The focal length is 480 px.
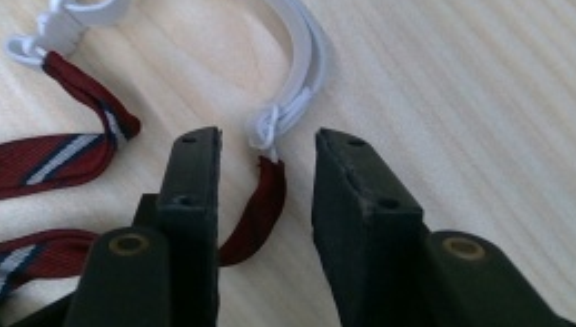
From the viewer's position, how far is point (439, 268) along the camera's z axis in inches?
2.75

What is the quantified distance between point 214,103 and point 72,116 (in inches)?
1.47

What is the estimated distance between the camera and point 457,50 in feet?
0.445

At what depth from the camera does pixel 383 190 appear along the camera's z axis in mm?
80

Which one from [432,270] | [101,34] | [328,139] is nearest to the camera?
[432,270]

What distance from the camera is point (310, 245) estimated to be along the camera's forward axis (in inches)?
5.07

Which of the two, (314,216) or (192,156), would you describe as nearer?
(192,156)

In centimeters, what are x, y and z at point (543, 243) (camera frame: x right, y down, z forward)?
(6.6, 2.1, 13.8)

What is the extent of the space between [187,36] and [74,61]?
1.20 inches

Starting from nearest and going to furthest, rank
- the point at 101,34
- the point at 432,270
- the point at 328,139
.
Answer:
the point at 432,270
the point at 328,139
the point at 101,34

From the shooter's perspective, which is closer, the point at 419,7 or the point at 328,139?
the point at 328,139

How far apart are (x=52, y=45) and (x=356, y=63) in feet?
0.264

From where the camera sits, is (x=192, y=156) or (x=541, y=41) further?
(x=541, y=41)

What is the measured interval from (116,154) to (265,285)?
0.051m

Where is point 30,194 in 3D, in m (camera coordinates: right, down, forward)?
(-0.066, 0.008, 0.115)

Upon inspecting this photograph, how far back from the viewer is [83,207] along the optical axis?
119 millimetres

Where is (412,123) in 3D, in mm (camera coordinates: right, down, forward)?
(32, -11, 134)

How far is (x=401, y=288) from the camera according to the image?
0.259 ft

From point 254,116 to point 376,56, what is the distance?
37mm

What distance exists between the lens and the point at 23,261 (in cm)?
10.9

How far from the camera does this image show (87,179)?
0.115m

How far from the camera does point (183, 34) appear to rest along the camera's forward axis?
12.4cm
